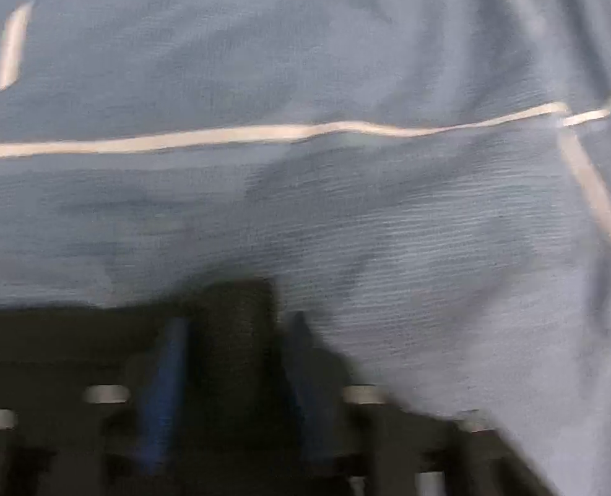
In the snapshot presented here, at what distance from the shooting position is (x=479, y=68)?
0.191 meters

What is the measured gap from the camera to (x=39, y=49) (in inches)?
5.40

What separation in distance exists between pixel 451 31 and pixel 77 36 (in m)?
0.217

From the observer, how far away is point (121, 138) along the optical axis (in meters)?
0.146

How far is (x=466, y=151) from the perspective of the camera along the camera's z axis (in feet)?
0.534

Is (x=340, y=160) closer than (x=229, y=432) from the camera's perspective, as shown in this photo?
No

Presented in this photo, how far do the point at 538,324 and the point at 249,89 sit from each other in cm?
16.8

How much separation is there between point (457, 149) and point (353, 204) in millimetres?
61

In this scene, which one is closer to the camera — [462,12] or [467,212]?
[467,212]

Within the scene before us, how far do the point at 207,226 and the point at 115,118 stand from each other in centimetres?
6.6

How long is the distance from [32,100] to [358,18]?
17.8 cm

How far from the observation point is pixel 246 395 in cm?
11.1

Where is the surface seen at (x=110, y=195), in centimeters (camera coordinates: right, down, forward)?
(-7.8, -2.1, 13.9)

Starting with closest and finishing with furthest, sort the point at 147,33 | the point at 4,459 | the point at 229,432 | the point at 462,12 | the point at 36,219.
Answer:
the point at 4,459 → the point at 229,432 → the point at 36,219 → the point at 147,33 → the point at 462,12

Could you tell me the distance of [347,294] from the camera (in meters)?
0.136

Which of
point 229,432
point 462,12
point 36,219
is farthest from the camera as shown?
point 462,12

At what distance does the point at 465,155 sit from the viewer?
16.2 cm

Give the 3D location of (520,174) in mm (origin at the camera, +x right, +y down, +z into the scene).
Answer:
(105, -33, 162)

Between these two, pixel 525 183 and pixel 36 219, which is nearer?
pixel 36 219

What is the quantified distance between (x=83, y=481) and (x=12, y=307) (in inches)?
4.11

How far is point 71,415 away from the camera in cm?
6.5

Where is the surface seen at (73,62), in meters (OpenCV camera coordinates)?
(-0.108, -0.089, 0.142)

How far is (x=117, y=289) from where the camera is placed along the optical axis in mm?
130
